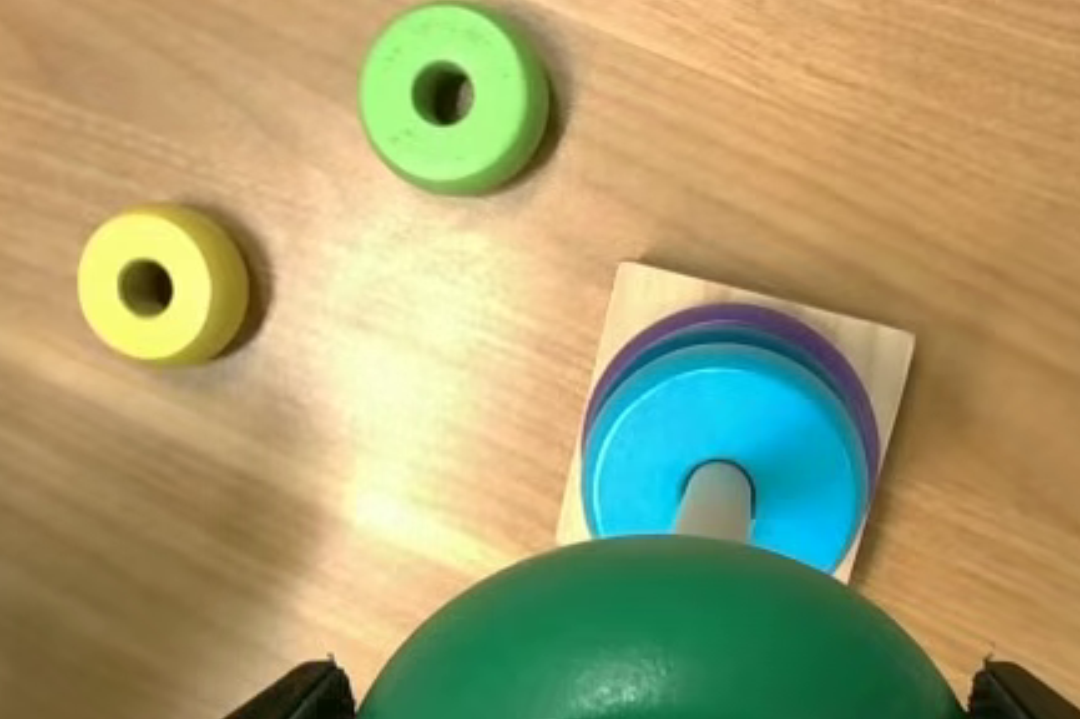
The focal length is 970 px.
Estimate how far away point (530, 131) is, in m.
0.267
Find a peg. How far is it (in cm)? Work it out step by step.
Location: (717, 503)
Edge pixels: (682, 494), (751, 504)
Apparent span = sqrt((751 - 682)**2 + (504 - 494)**2) = 70 px
Actual span ~ 1.4 cm
Distance from the camera = focal length * actual span / apparent span = 970 * 1.4 / 70 = 19.4 cm
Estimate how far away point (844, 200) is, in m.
0.276
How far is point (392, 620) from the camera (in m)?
0.307
